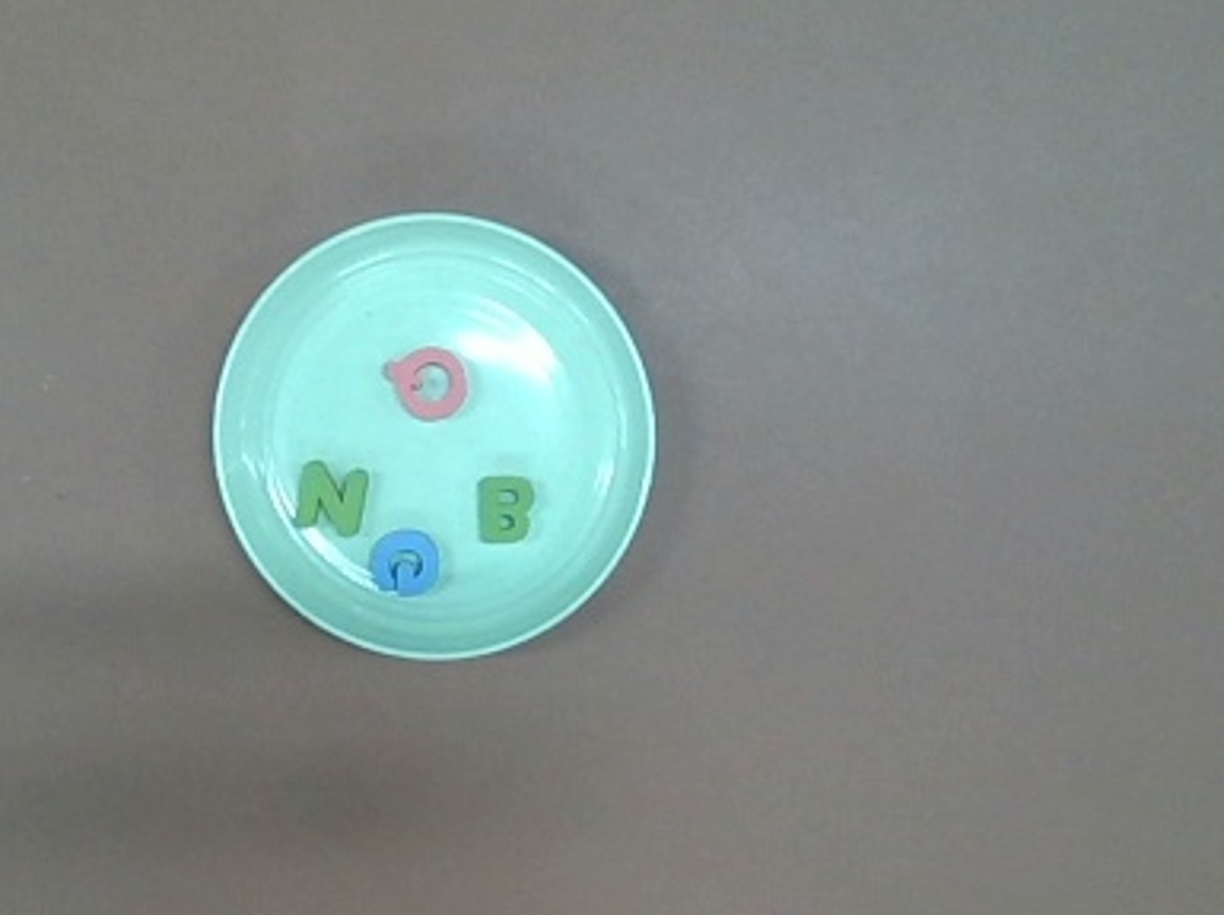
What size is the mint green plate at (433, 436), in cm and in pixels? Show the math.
Physical size ≈ 19.8 cm
Edges: (433, 217), (433, 659)
Apparent size = 659 − 217 = 442 px
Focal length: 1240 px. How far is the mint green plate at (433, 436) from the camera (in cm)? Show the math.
Distance from the camera = focal length × physical size ÷ apparent size = 1240 × 19.8 ÷ 442 = 55.5 cm
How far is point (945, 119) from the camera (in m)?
0.54
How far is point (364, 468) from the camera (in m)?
0.58
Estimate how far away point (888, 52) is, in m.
0.54
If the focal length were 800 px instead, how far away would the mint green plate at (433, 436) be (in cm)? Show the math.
Distance from the camera = focal length × physical size ÷ apparent size = 800 × 19.8 ÷ 442 = 35.8 cm
